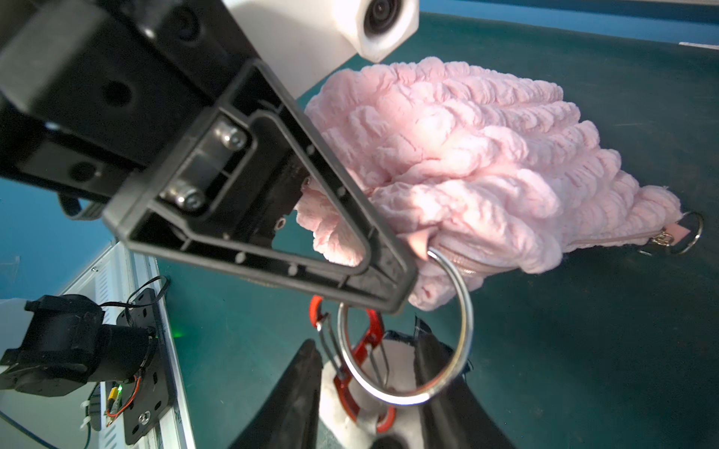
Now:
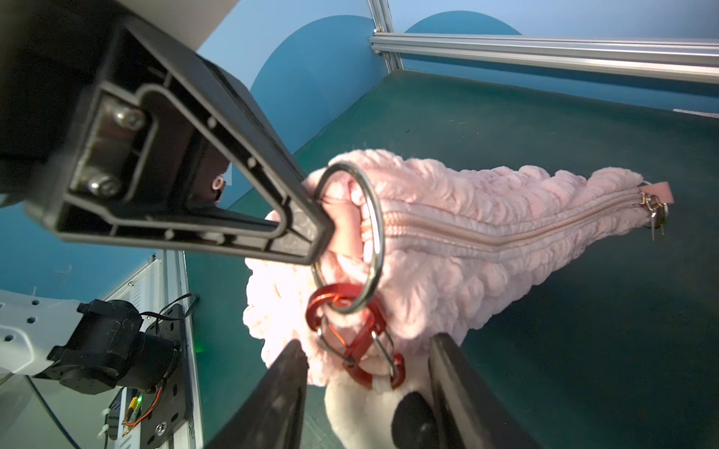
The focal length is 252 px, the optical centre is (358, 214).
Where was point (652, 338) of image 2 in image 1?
[647, 295]
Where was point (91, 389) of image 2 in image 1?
[58, 390]
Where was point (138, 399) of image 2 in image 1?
[118, 388]
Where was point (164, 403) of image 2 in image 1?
[145, 392]
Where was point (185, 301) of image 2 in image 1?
[156, 284]
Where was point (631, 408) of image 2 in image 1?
[623, 366]
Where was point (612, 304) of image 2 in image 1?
[608, 262]
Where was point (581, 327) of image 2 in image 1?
[575, 289]
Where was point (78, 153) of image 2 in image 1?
moved
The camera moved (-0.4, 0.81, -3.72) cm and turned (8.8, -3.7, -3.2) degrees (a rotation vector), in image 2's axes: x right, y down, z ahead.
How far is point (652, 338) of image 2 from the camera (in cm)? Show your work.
Same point in image 1: (647, 295)
Lens distortion: small, but non-square pixels can throw off triangulation
Depth ≈ 22.6 cm
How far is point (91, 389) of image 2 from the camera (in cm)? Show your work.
Same point in image 1: (58, 390)
Lens distortion: small, but non-square pixels can throw off triangulation
Depth ≈ 32.4 cm
